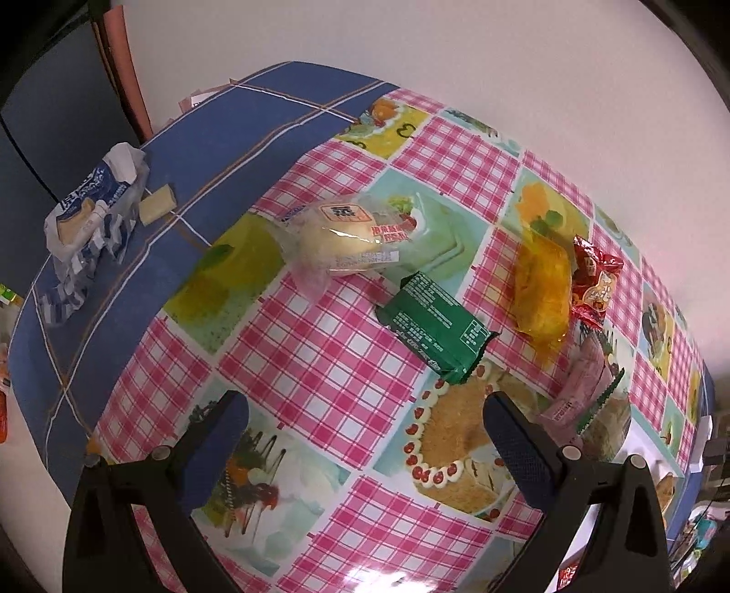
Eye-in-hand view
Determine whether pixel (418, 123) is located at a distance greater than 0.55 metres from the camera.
no
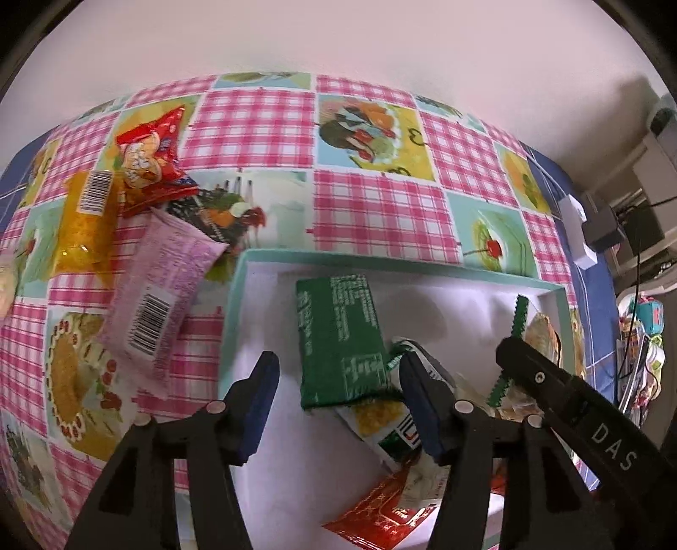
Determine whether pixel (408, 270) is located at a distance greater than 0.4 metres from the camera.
no
